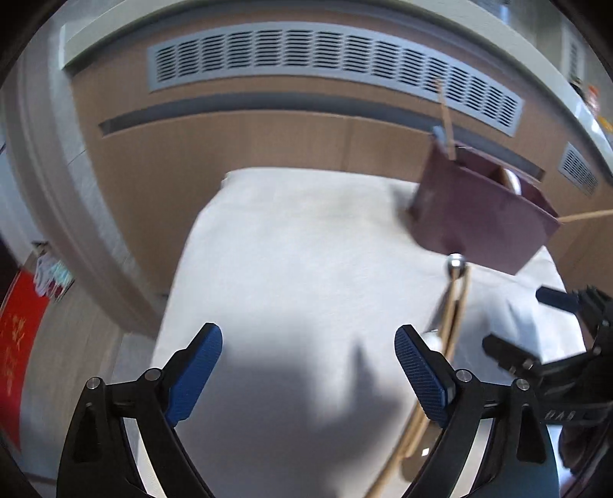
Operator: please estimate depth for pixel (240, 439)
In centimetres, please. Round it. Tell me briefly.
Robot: 11 centimetres, roughly.
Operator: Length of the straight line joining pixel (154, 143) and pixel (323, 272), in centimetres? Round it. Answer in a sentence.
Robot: That's roughly 35 centimetres.
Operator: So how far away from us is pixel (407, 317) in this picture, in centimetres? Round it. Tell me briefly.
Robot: Estimated at 18 centimetres.
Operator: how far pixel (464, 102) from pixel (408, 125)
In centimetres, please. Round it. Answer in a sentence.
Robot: It comes to 10 centimetres.
